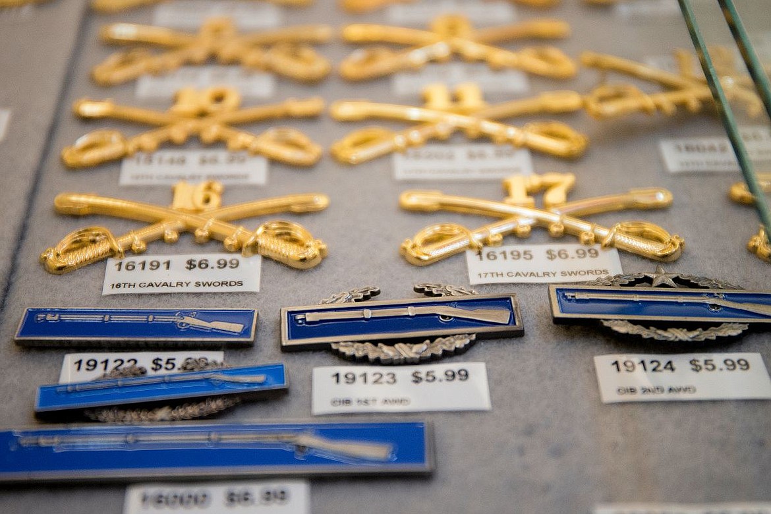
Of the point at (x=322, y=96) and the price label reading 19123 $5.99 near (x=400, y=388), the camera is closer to the price label reading 19123 $5.99 near (x=400, y=388).
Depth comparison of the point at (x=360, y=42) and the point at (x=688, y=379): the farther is the point at (x=360, y=42).
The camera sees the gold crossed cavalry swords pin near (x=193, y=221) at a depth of 22.7 cm.
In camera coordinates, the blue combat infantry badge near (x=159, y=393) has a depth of 19.9 cm.
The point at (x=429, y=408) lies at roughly 20.0 cm from the camera.
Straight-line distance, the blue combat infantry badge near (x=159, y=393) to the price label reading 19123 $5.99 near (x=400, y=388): 4.2 cm.
